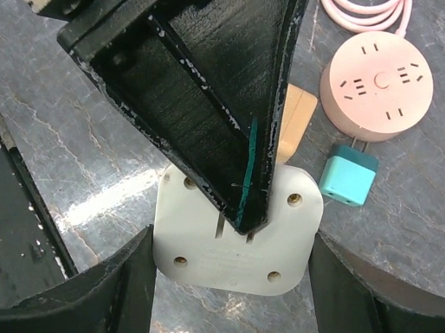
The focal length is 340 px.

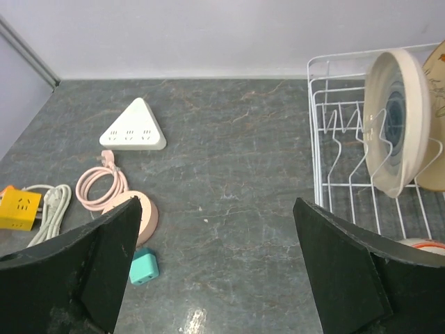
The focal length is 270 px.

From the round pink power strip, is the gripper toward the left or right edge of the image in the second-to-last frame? left
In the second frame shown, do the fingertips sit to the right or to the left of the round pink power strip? right
